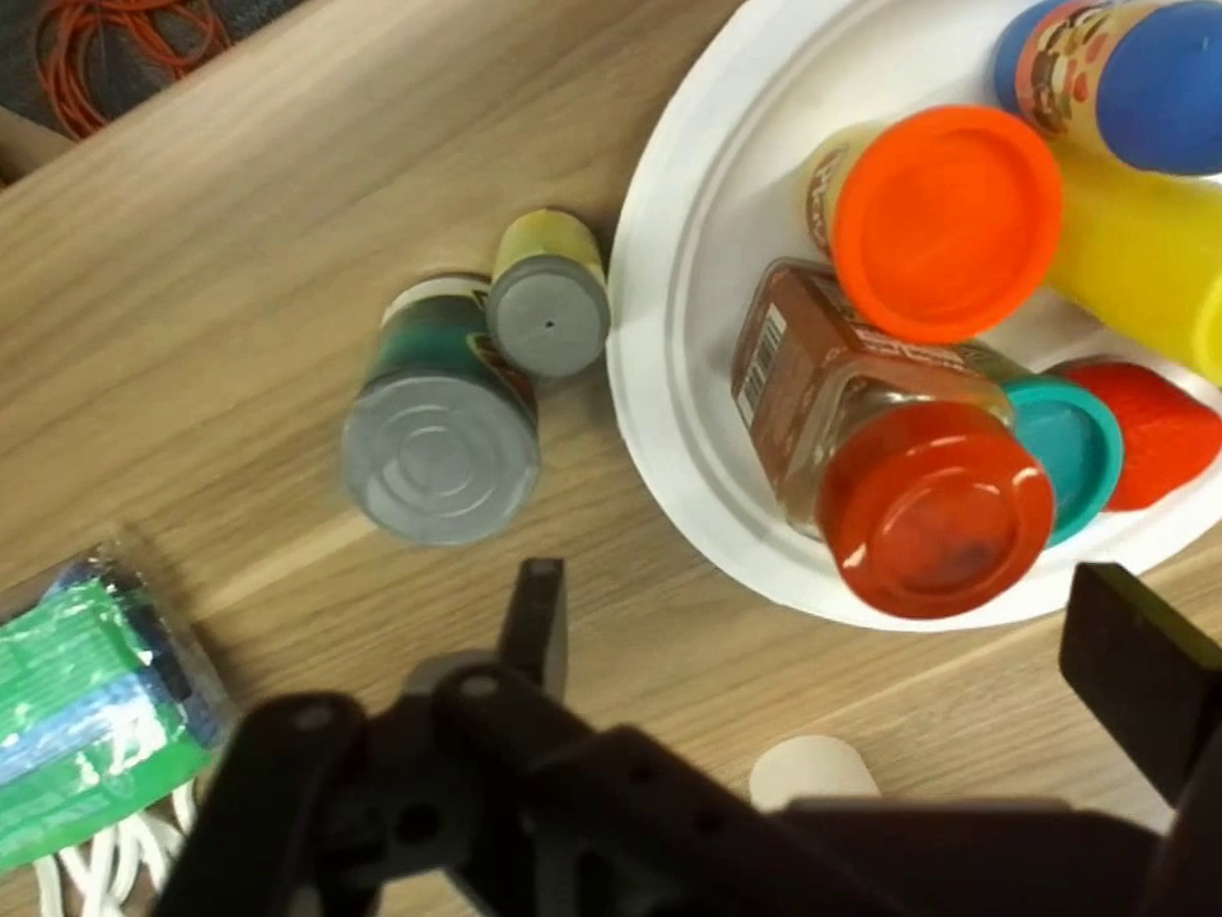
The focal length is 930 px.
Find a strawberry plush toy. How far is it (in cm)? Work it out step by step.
Pixel: (1167, 438)
Edge pixels: (1136, 366), (1172, 491)
Apparent size = √((1172 - 1136)² + (491 - 366)²) = 130 px
Actual size ≈ 3.6 cm
Distance = focal length · actual size / apparent size = 930 · 3.6 / 130 = 25.8 cm
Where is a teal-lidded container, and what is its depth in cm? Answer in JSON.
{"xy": [1072, 447], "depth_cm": 23.8}
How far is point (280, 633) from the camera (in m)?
0.31
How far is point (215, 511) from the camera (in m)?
0.28
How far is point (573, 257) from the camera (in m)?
0.21
